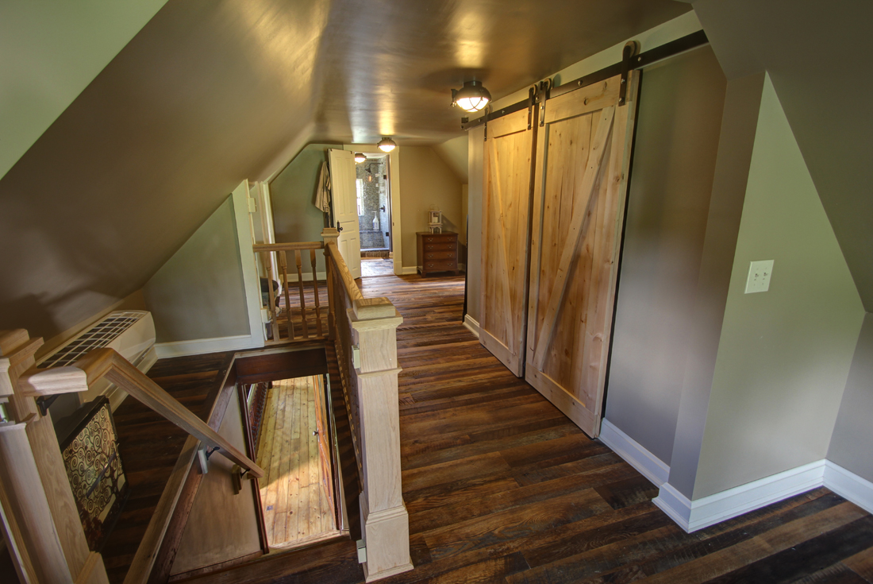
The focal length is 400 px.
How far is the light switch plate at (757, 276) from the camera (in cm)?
151.5
